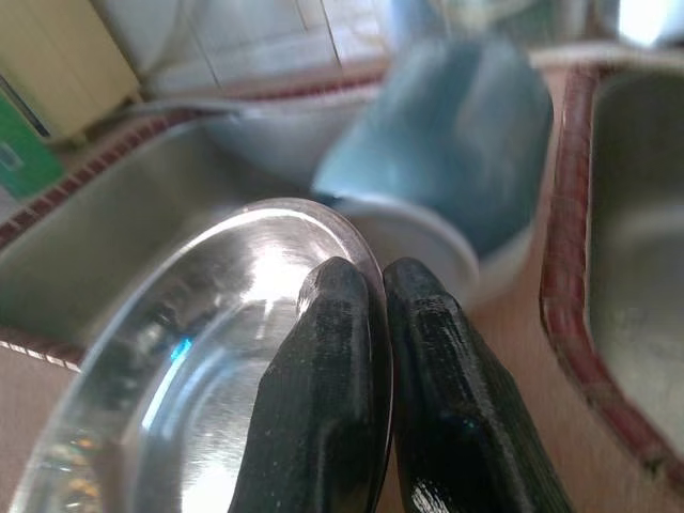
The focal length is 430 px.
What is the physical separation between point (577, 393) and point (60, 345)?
0.265 m

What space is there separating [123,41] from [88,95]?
10.8 cm

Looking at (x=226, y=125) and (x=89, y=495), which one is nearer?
(x=89, y=495)

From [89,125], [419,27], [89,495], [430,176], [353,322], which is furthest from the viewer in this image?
[89,125]

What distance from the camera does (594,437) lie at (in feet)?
0.395

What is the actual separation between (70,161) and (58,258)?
12.5 cm

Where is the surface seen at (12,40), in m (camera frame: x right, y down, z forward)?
(-0.362, -0.231, 0.470)

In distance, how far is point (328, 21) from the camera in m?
0.466

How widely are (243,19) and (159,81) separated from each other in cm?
19.0

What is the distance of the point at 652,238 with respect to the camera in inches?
13.99

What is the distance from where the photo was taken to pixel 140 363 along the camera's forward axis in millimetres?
173

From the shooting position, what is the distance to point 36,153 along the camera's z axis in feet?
1.505

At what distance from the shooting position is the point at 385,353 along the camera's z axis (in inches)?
3.16

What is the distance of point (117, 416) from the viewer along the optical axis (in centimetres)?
16.8

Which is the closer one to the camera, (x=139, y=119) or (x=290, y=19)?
(x=290, y=19)

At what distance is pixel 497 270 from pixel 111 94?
0.604m

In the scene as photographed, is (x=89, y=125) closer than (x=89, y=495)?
No

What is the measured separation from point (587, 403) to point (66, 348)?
0.259 m

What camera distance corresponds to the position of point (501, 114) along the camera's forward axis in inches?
5.54

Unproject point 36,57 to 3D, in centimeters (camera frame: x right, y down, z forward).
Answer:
(-35.0, -22.2, 49.0)

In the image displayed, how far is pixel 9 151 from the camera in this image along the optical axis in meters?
0.437

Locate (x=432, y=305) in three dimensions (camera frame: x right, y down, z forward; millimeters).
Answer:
(16, 9, 75)

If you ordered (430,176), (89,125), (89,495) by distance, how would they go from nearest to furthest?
(430,176)
(89,495)
(89,125)
